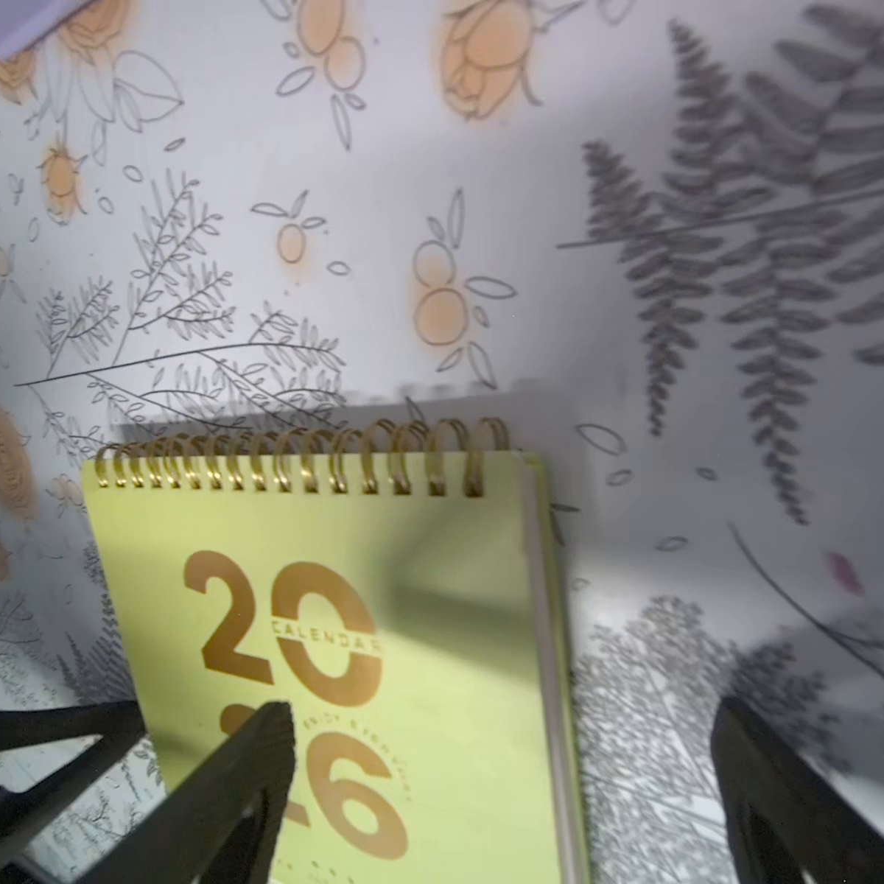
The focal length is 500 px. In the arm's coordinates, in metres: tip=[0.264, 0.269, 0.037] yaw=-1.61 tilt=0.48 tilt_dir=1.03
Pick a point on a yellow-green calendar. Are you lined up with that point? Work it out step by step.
Yellow-green calendar: pixel (333, 572)
Spot straight below the gripper: (513, 699)
Gap right in the picture ≈ -0.046 m
Gap up in the picture ≈ 0.016 m
Picture right, in the arm's axes = (cos(yaw), sin(yaw)) = (cos(-1.61), sin(-1.61)) = (-0.039, -0.999)
Picture up, in the arm's axes = (-sin(yaw), cos(yaw)) = (0.999, -0.039)
Move = gap right × picture right + gap up × picture up = -0.046 × (-0.039, -0.999) + 0.016 × (0.999, -0.039) = (0.018, 0.045) m
New position = tip + move = (0.264, 0.269) + (0.018, 0.045) = (0.282, 0.314) m
Length of the move = √(0.018² + 0.045²) = 0.048 m
Lined up (within 0.02 m)? 0.048 ≥ 0.02, so no
